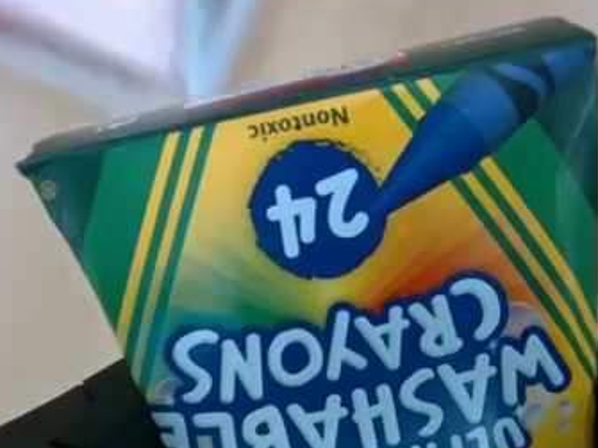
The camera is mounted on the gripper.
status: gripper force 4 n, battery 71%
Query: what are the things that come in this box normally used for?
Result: they're normally used for drawing and coloring on paper.
Query: Tell me the distance from the camera to the green-yellow crayon box at [347, 263]. (in cm) Format: JSON
Result: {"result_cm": 7.3}
Query: Depth to pixel [332, 9], please. (in cm) Format: JSON
Result: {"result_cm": 22.5}
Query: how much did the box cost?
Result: can't tell the price from the photo.
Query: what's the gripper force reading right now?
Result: the gripper force is 4 n.
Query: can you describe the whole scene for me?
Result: a green and yellow box of washable crayons fills most of the view, and it's upside down with a blue crayon pictured on the front. the background is a blurry pale beige surface, and there's something dark at the lower left edge.
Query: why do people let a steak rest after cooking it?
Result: resting helps the meat hold onto its juices when you cut it.
Query: Camera-to-pixel [247, 407] range in cm? Format: JSON
Result: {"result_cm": 7.5}
Query: Along the viewing direction, how far away is pixel [573, 13] in cm? Format: JSON
Result: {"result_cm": 22.5}
